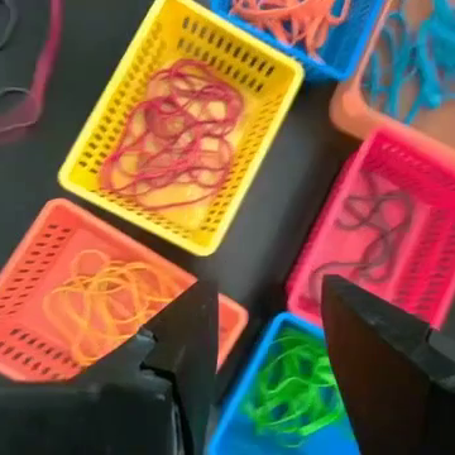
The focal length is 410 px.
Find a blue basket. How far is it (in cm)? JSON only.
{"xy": [229, 437], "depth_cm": 30.6}
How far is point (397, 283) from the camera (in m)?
0.355
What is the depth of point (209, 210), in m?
0.327
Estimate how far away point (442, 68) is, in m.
0.365
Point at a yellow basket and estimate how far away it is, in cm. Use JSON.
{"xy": [183, 32], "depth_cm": 30.6}
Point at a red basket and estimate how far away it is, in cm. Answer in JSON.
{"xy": [9, 339], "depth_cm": 28.6}
